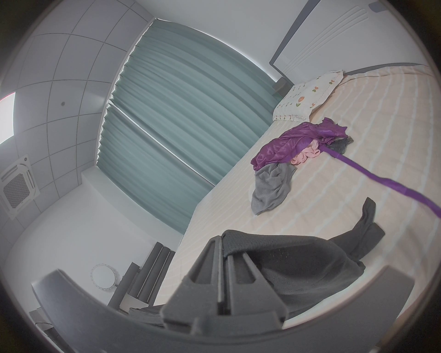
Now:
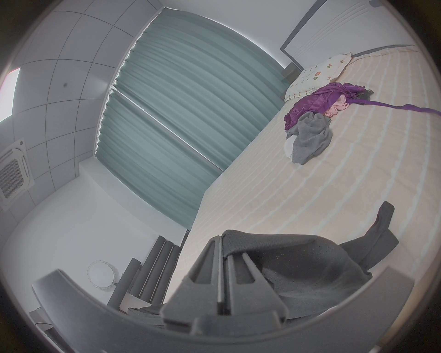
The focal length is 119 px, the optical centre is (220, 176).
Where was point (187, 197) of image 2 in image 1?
[182, 207]
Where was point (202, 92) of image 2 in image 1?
[192, 109]
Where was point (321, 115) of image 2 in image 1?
[284, 165]
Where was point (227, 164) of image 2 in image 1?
[218, 179]
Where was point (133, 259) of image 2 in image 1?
[132, 263]
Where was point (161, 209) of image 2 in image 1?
[158, 217]
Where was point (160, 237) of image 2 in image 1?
[157, 243]
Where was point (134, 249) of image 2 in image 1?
[133, 253]
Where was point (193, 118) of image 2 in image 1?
[185, 135]
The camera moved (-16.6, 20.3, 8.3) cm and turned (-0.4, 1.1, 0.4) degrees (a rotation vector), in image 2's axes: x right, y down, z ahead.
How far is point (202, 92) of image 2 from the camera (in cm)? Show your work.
Same point in image 1: (192, 109)
Lens distortion: too large to triangulate
Depth: about 134.9 cm
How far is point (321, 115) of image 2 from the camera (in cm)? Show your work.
Same point in image 1: (284, 165)
Lens distortion: too large to triangulate
Depth: about 35.7 cm
